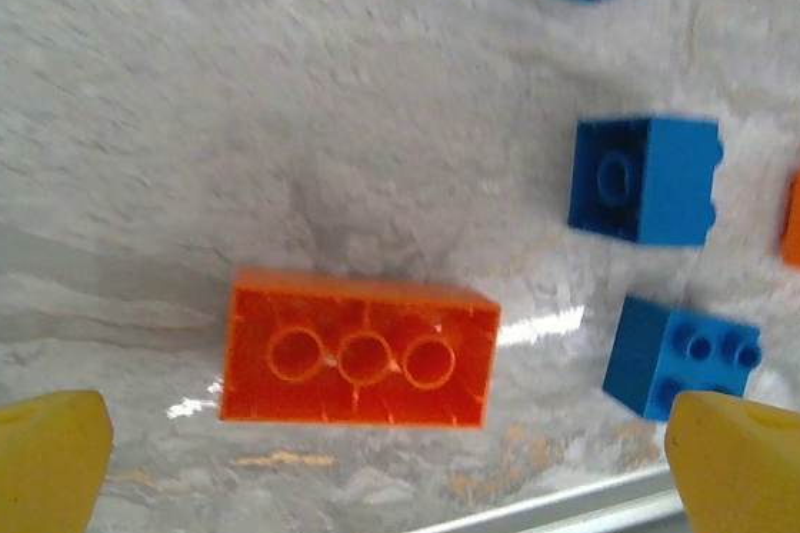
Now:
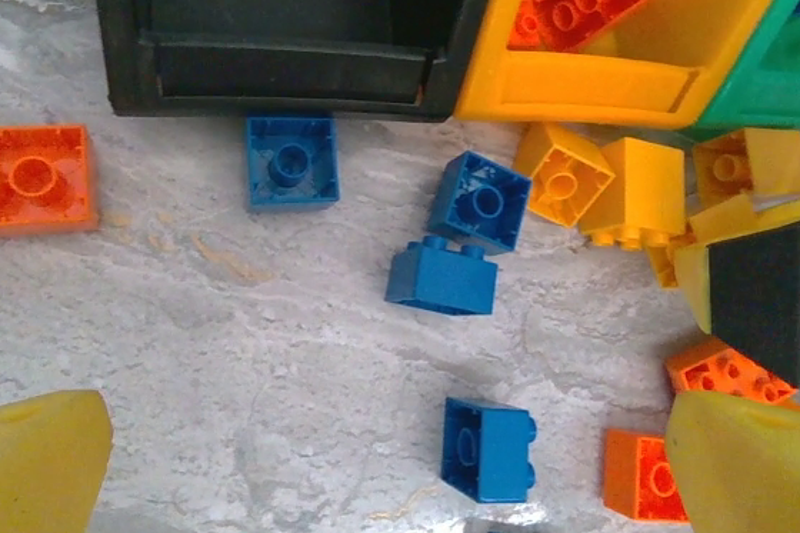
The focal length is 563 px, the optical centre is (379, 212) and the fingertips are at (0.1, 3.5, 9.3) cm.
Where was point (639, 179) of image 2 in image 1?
out of view
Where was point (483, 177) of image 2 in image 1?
out of view
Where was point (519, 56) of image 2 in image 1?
out of view
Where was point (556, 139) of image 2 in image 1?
out of view
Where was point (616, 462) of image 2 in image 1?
out of view
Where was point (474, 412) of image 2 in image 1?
[634, 128]
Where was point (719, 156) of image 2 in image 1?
out of view
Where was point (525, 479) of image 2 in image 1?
[706, 216]
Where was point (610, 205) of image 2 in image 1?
out of view
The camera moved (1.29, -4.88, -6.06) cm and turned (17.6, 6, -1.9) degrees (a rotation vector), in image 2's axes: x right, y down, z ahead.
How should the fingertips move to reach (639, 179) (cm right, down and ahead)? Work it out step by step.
Same point in image 1: out of view, so can't triangulate
Depth by eye ≈ 23.6 cm
Right of the camera = (x - centre x) × depth / focal length = (639 - 379) × 23.6 / 563 = 10.9 cm
Down from the camera = (y - centre y) × depth / focal length = (179 - 212) × 23.6 / 563 = -1.4 cm
Offset = (right, down, depth) - fingertips = (10.9, -1.4, 23.6) - (0.1, 3.5, 9.3) = (10.8, -4.9, 14.3) cm
Is that point where the fingertips would close? no
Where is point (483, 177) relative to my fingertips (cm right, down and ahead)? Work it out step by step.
Same point in image 1: out of view, so can't triangulate
Depth by eye ≈ 22.7 cm
Right of the camera = (x - centre x) × depth / focal length = (483 - 379) × 22.7 / 563 = 4.2 cm
Down from the camera = (y - centre y) × depth / focal length = (177 - 212) × 22.7 / 563 = -1.4 cm
Offset = (right, down, depth) - fingertips = (4.2, -1.4, 22.7) - (0.1, 3.5, 9.3) = (4.1, -4.9, 13.4) cm
Is that point where the fingertips would close? no
